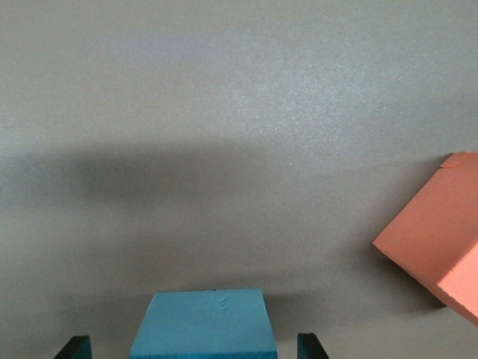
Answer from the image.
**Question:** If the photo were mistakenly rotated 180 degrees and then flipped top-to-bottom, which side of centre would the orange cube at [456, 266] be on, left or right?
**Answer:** left

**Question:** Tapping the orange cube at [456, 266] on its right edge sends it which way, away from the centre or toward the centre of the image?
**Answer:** toward the centre

